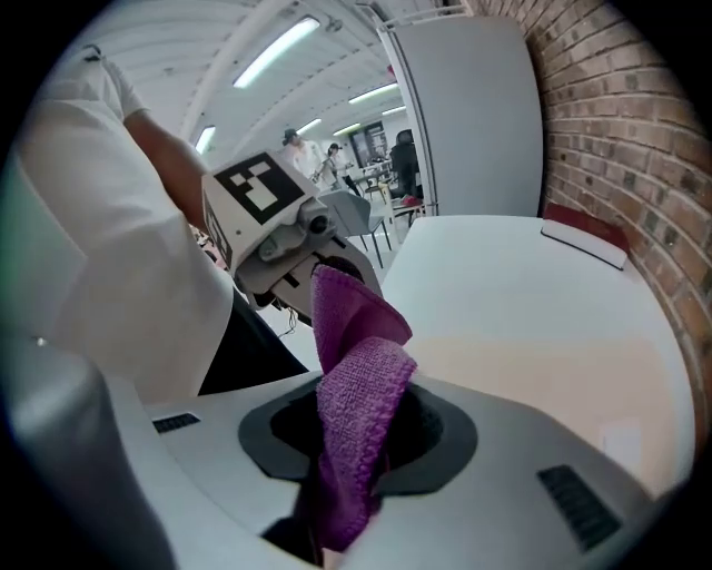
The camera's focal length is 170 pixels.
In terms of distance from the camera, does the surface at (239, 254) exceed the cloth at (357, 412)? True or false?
true

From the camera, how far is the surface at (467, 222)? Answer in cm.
40.3 centimetres

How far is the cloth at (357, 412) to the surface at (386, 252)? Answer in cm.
203.6 centimetres

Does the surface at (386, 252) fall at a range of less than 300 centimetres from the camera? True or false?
true

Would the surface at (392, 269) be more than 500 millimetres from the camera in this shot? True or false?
false

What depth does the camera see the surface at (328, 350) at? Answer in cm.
8.3 centimetres

